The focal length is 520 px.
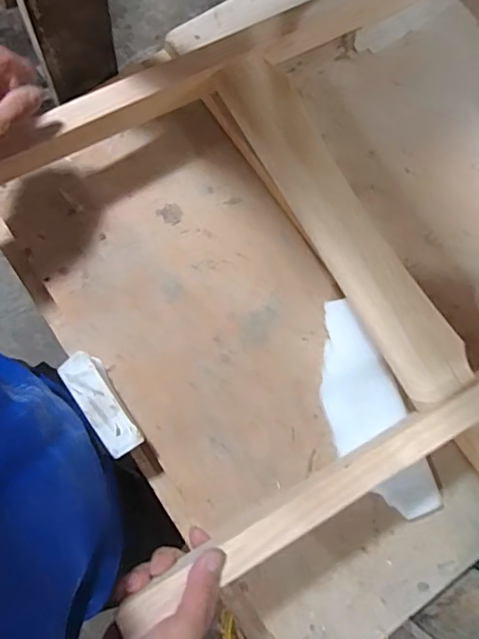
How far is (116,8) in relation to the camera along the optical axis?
164.8 centimetres

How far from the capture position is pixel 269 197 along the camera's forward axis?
68.7 cm

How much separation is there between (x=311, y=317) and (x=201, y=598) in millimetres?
341

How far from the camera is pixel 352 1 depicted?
63.7 cm

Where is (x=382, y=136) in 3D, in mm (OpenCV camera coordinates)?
(184, -240, 681)

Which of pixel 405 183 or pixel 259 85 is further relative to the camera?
pixel 405 183

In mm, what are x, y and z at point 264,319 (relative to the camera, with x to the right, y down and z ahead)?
(29, -1, 651)

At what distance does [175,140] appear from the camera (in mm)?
673

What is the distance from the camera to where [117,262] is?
2.110 feet

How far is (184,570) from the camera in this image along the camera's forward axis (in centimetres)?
47.5

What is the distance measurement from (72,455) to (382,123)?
55.5 cm

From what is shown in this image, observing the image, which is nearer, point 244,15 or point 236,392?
point 236,392

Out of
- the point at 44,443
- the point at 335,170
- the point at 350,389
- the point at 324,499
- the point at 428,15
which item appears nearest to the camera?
the point at 44,443

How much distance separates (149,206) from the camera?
0.658 metres

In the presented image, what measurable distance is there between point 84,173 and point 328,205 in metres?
0.315

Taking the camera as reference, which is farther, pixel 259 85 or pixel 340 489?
pixel 259 85

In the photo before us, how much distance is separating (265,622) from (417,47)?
75.5 centimetres

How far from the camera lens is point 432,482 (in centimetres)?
63.3

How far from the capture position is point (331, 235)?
0.605m

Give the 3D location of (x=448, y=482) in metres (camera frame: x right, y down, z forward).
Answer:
(0.247, 0.193, 0.652)

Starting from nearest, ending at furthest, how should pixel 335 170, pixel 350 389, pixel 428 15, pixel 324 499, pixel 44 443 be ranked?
1. pixel 44 443
2. pixel 324 499
3. pixel 335 170
4. pixel 350 389
5. pixel 428 15

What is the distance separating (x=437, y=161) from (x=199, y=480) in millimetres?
504

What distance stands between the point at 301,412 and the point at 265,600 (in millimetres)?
214
